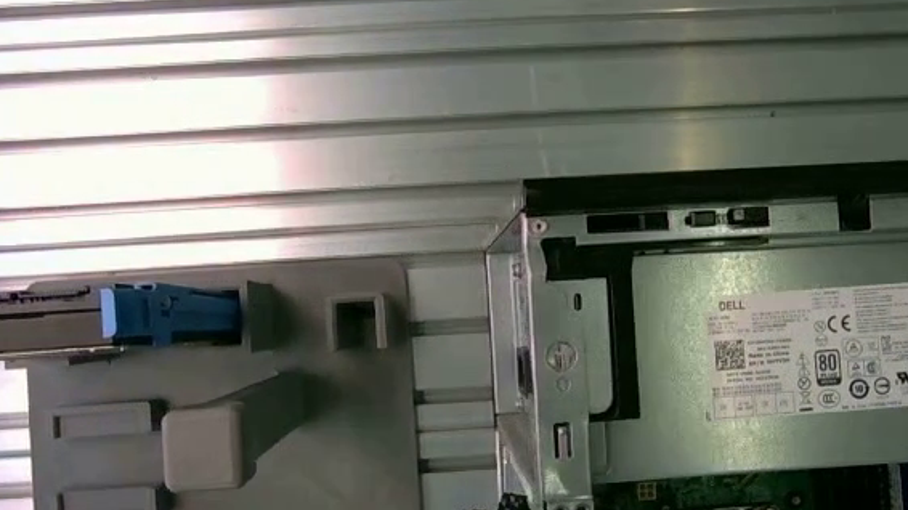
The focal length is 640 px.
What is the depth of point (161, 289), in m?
0.241
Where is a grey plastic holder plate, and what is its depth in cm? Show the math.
Position in the image: (340, 475)
Edge pixels: (34, 464), (414, 441)
Size in pixels = √((414 − 34)² + (464 − 441)²) = 381 px
Real size ≈ 21.4 cm
Distance from the camera = focal length × real size ÷ size in pixels = 640 × 21.4 ÷ 381 = 35.9 cm
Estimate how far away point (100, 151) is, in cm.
36.9
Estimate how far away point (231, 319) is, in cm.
31.8
